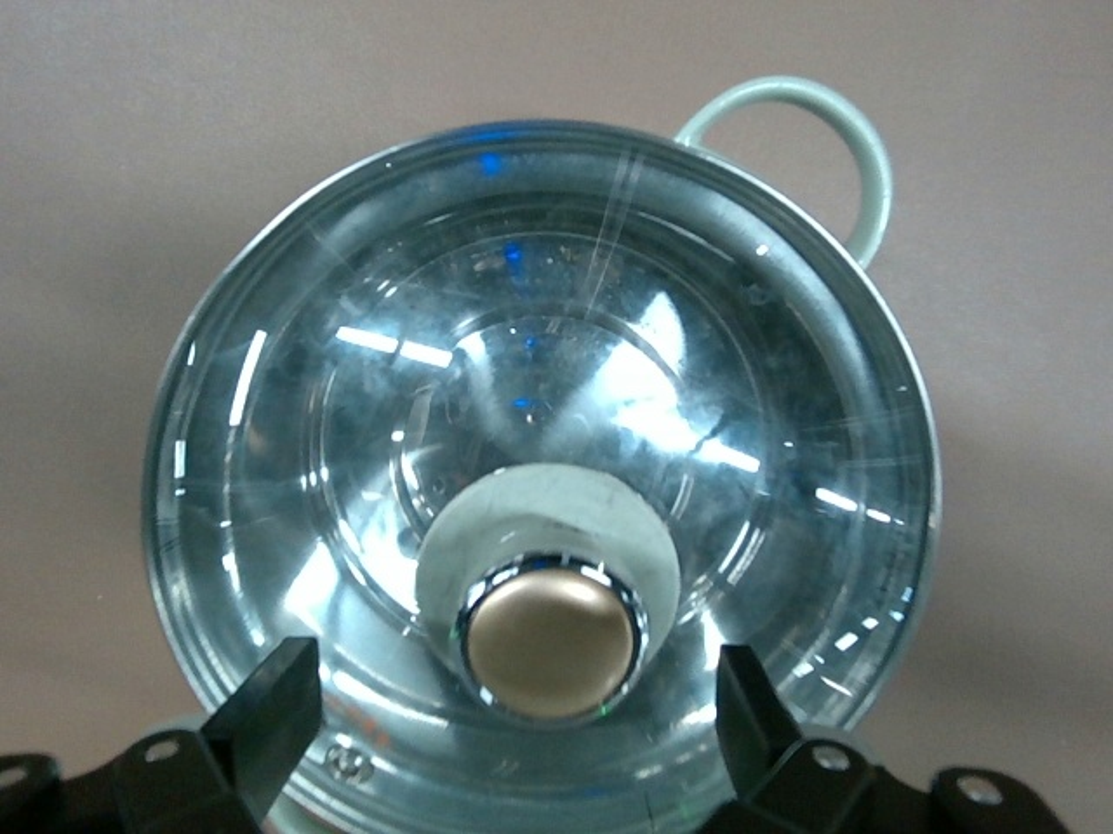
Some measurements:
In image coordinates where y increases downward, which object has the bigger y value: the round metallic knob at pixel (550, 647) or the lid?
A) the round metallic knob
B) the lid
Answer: A
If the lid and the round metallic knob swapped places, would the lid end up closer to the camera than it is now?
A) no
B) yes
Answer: B
